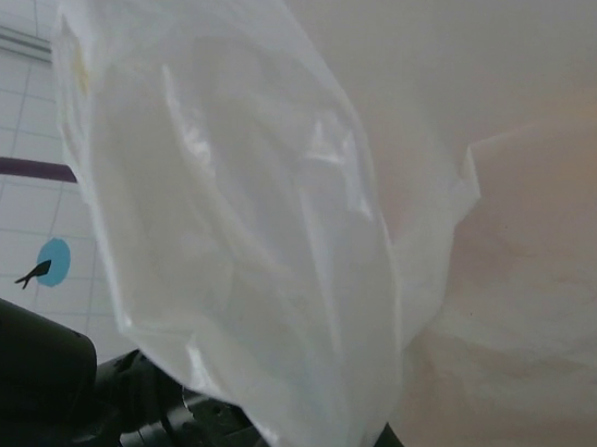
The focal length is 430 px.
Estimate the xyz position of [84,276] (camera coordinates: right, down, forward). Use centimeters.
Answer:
(-38.6, 9.6, 78.8)

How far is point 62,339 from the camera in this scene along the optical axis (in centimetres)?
16.9

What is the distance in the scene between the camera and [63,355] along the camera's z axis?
0.543 ft

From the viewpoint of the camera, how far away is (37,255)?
2.479ft

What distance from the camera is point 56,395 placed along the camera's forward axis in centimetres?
15.9

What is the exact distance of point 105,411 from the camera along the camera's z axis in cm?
17.4

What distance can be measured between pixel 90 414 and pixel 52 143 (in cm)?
74.5

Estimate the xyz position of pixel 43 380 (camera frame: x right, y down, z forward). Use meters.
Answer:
(-0.091, 0.056, 0.156)

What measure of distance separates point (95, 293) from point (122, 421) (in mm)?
689

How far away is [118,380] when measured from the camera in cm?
18.3

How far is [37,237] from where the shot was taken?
0.758m

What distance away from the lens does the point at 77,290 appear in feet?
2.561

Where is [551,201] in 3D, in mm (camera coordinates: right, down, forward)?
(124, -11, 201)

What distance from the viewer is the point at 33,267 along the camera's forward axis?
0.751 metres
